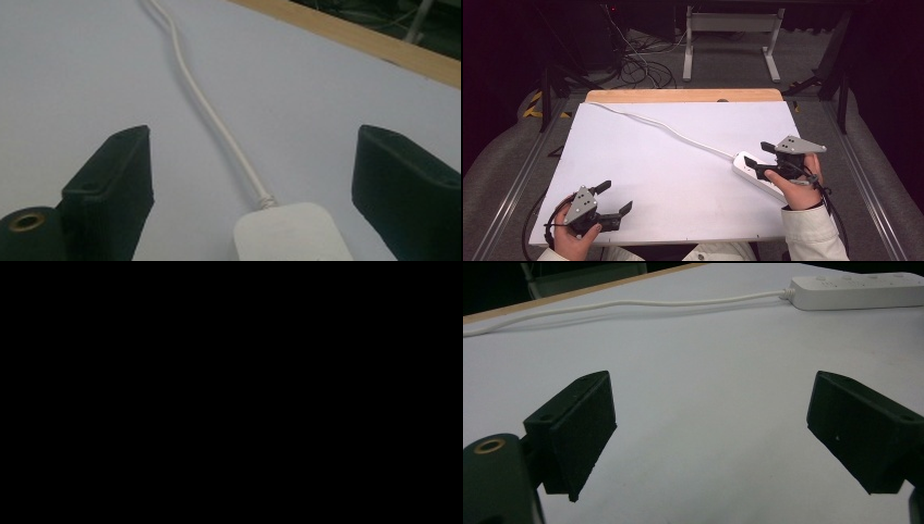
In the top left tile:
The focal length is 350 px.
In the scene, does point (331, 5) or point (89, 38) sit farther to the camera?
point (331, 5)

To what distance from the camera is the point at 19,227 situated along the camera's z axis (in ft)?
0.21

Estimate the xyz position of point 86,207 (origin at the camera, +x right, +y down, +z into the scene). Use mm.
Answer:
(-27, 15, 64)

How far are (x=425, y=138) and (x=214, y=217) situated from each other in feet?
0.69

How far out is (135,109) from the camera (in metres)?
0.33

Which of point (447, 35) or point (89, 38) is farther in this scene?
point (447, 35)

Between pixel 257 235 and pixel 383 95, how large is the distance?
0.23 m

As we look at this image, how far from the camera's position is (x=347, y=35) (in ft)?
1.49

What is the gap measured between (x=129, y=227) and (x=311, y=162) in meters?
0.24

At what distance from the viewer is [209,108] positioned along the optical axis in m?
0.32

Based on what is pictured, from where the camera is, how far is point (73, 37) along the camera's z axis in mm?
417

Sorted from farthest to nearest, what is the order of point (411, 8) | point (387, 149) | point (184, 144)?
1. point (411, 8)
2. point (184, 144)
3. point (387, 149)

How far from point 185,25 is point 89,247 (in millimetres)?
407

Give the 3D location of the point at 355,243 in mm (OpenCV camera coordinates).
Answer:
(88, 79, 247)

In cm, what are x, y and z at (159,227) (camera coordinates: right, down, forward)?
(-5.2, 7.0, 24.8)

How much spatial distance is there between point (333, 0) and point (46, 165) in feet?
5.80

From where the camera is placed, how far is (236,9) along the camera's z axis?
0.47m

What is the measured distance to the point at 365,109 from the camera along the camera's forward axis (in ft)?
1.13

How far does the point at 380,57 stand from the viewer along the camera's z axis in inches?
16.47

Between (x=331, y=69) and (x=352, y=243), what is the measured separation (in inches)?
8.17

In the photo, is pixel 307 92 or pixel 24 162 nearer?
pixel 24 162

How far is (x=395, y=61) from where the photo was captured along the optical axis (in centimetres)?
41.5

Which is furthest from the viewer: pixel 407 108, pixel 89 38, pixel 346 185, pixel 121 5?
pixel 121 5
